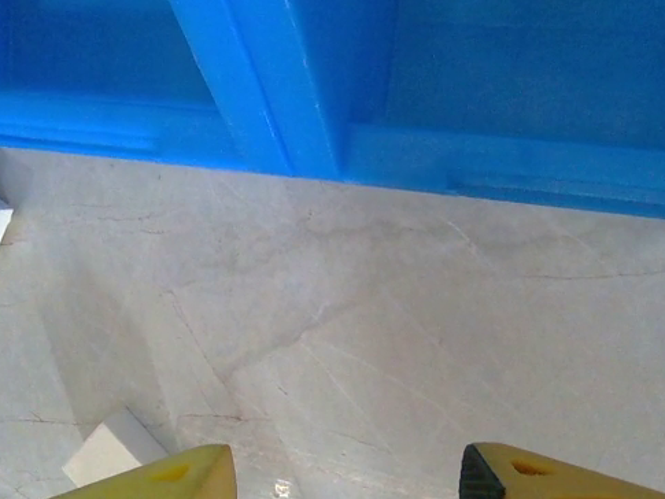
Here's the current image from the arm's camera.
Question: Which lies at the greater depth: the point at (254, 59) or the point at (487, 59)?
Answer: The point at (487, 59)

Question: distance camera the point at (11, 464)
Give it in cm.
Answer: 24.7 cm

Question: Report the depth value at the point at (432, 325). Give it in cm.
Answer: 19.3 cm

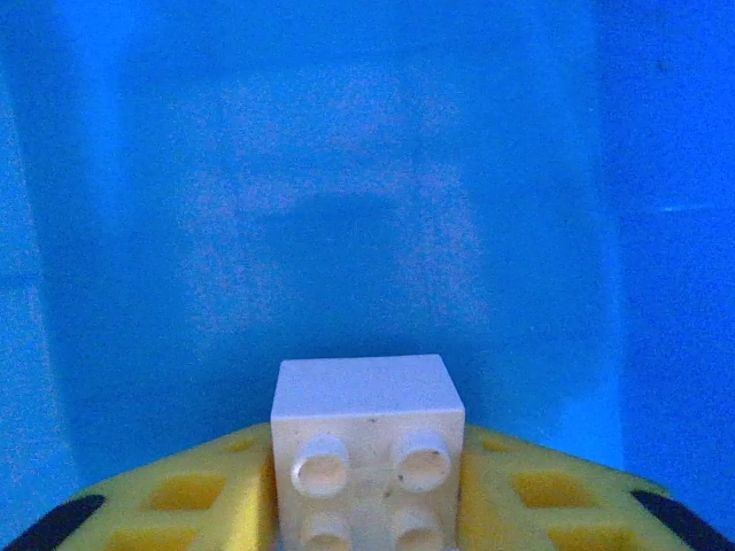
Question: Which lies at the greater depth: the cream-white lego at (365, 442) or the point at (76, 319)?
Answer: The point at (76, 319)

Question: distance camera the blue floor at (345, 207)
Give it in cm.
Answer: 9.9 cm

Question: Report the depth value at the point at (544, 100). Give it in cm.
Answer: 10.0 cm

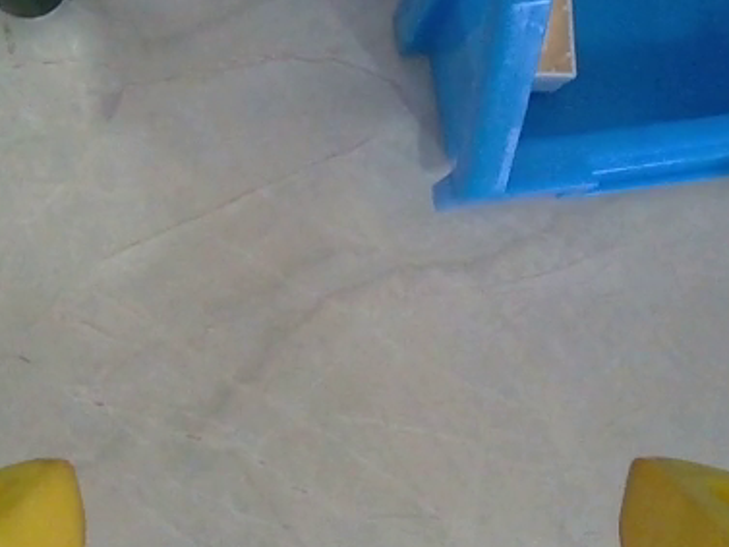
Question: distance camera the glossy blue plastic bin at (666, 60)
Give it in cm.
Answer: 27.7 cm

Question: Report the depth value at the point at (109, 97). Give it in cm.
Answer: 25.2 cm

